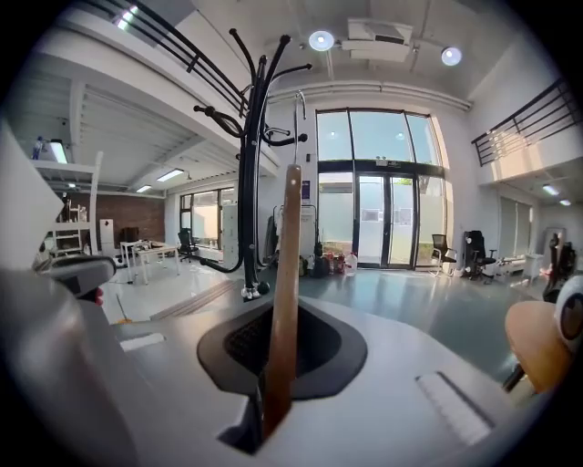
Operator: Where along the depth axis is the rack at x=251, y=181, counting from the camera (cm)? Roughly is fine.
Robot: 32 cm from the camera.
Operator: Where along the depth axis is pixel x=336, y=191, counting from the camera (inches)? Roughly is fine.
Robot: Roughly 128 in.
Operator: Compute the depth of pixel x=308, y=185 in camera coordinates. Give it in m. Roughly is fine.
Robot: Somewhere near 3.16 m.
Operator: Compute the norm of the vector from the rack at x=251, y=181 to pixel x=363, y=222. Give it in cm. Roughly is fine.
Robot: 337 cm or so.
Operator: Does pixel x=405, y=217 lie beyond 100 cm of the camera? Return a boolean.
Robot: true
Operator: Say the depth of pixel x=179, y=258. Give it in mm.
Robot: About 4036 mm from the camera.
